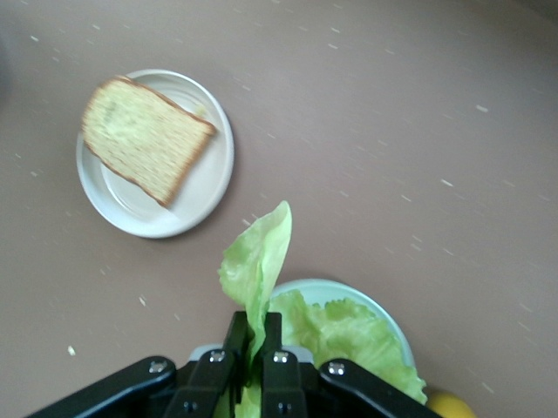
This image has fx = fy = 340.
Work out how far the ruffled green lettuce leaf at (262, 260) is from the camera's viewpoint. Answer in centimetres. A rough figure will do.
Maybe 14 cm.

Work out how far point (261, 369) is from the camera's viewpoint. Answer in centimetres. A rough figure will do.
Maybe 12 cm.

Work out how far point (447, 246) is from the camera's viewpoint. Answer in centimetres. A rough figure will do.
Maybe 37 cm.

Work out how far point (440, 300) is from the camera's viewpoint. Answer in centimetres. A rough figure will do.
Maybe 37 cm.

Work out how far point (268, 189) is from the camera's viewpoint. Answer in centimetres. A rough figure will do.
Maybe 40 cm.

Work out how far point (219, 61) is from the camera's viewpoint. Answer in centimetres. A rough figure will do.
Maybe 41 cm.

